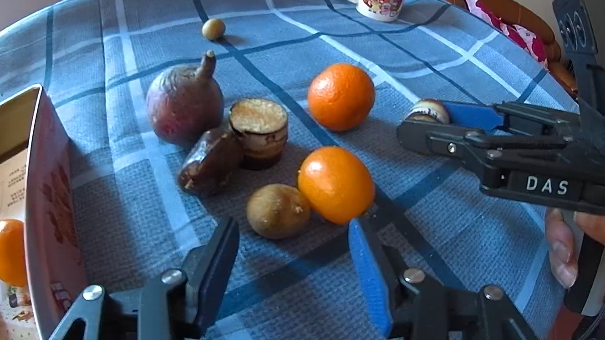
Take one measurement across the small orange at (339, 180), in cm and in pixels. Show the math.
Physical size ≈ 3.2 cm
Edge pixels: (309, 201), (363, 164)
Size in the image = √((363 - 309)² + (201 - 164)²) = 65 px
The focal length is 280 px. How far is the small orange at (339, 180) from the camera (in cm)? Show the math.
Distance = focal length · physical size / size in the image = 280 · 3.2 / 65 = 13.8 cm
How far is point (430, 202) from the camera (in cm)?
15.8
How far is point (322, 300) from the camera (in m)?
0.113
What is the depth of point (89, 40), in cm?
24.6
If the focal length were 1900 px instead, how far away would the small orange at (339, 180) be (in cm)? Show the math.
Distance = focal length · physical size / size in the image = 1900 · 3.2 / 65 = 93.5 cm
